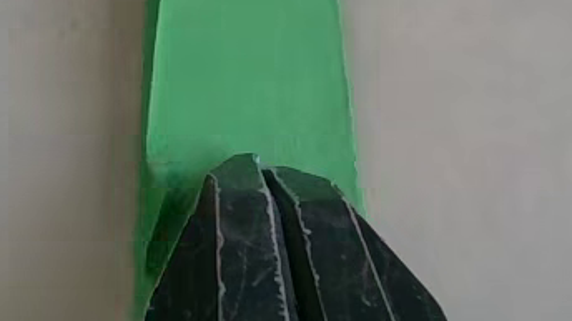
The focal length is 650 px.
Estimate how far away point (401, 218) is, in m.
0.113
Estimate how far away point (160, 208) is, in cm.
10.4
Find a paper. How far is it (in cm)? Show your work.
Position in the image: (245, 70)
Endpoints: (145, 30), (341, 38)
Size in the image = √((341 - 145)² + (38 - 30)²) = 196 px
Actual size ≈ 3.8 cm
Depth = focal length × actual size / size in the image = 650 × 3.8 / 196 = 12.6 cm
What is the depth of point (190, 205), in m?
0.103
